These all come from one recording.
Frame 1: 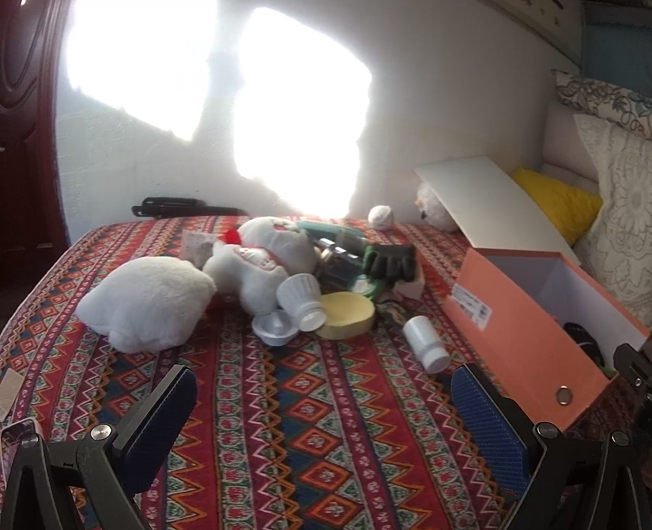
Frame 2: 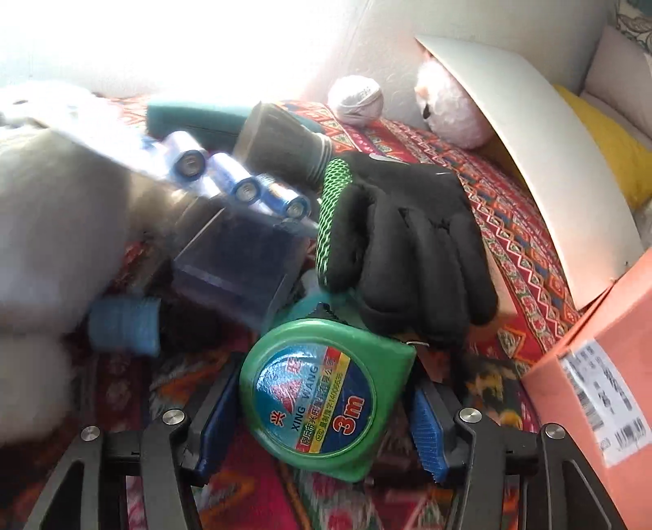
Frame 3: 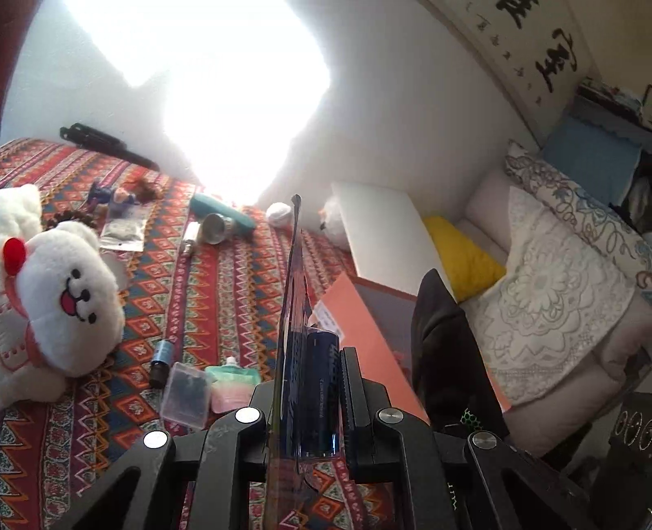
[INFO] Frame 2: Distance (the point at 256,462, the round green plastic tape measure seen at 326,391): 0.048 m
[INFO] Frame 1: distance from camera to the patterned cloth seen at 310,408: 0.254 m
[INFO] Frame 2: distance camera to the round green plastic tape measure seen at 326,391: 0.077 m
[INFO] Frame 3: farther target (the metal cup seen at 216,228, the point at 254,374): The metal cup seen at 216,228
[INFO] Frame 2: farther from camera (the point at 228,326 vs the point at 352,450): The point at 228,326
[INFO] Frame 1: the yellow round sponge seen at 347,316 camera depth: 0.361 m
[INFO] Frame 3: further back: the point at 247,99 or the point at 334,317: The point at 247,99
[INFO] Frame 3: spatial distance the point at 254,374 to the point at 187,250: 0.277 m
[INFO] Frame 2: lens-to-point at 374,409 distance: 0.075 m
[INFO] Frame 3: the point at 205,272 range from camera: 0.454 m
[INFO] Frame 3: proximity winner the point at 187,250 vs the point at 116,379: The point at 116,379
